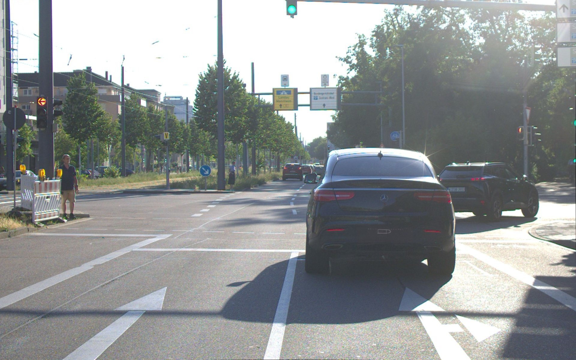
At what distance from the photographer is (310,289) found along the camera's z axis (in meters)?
12.4

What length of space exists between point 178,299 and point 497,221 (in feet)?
54.6

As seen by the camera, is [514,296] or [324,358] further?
[514,296]

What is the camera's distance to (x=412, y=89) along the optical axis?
2702 inches

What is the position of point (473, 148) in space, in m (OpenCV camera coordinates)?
(10.86, -1.63, 59.62)

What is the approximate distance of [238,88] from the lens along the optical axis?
6128 centimetres

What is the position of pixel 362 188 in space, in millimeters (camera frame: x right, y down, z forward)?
(955, 150, 12910)

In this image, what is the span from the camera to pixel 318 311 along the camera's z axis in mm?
10705

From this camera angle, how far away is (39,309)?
1066cm

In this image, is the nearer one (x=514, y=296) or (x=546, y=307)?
(x=546, y=307)

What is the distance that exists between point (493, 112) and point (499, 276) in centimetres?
5003

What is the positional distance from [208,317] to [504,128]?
206ft

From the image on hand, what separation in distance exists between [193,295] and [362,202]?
254 centimetres

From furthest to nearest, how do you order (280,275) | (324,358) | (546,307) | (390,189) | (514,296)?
(280,275), (390,189), (514,296), (546,307), (324,358)

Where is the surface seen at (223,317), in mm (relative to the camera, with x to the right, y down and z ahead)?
(-626, 1406, 10306)

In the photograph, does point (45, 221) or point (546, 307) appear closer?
point (546, 307)

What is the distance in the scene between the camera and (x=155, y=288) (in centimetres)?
1249

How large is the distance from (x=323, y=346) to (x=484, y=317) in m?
2.34

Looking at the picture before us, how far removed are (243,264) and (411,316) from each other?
5454mm

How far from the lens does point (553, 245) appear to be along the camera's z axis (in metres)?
19.6

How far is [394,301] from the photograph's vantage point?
11.3 m

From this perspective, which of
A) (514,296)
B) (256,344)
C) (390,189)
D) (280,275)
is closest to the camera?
(256,344)

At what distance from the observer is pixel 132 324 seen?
9.75 m
